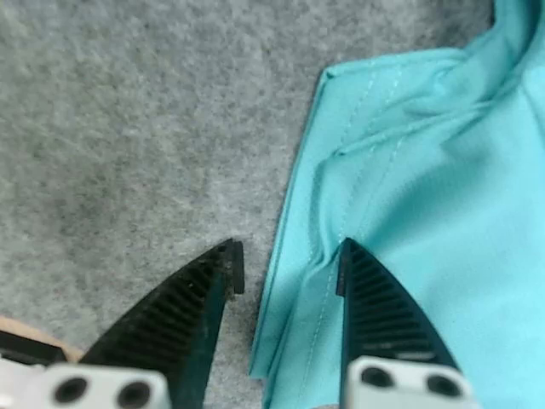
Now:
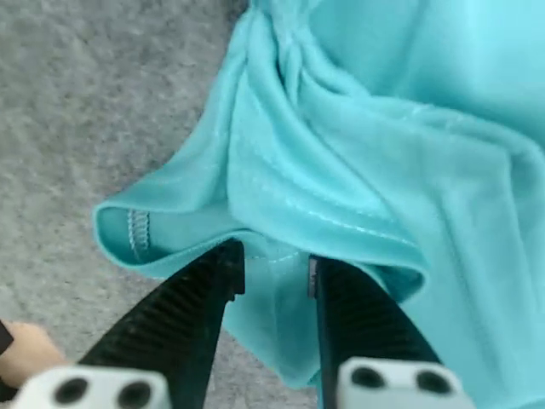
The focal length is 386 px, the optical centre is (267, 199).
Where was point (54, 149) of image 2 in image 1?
[198, 159]
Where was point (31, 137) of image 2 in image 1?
[175, 146]
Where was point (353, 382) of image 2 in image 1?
on the gripper
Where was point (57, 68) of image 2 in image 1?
[229, 76]
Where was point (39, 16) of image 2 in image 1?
[225, 21]
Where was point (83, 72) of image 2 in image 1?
[257, 81]
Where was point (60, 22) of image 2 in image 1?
[247, 30]
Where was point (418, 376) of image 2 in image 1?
on the gripper
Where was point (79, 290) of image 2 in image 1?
hidden
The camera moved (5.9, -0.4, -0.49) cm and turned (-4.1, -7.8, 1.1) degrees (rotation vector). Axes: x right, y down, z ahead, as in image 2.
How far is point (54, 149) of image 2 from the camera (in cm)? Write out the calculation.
In image 1: (198, 159)
Lens distortion: small
Corrected for the turn = (198, 159) rotated by (4.1, 7.8, -1.1) degrees = (250, 132)
Parallax in x = 250 − 54 = 196 px
Pixels from centre = 250 − 267 = -17 px
Depth = (focal length × move right − pixels from centre × move ahead) / parallax = (386 × 5.9 − (-17) × (-0.49)) / 196 = (2277.4 − 8.33) / 196 = 2269.07 / 196 = 11.6 cm
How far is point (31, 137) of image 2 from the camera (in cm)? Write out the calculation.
In image 1: (175, 146)
Lens distortion: small
Corrected for the turn = (175, 146) rotated by (4.1, 7.8, -1.1) degrees = (227, 120)
Parallax in x = 227 − 31 = 196 px
Pixels from centre = 227 − 267 = -40 px
Depth = (focal length × move right − pixels from centre × move ahead) / parallax = (386 × 5.9 − (-40) × (-0.49)) / 196 = (2277.4 − 19.6) / 196 = 2257.8 / 196 = 11.5 cm
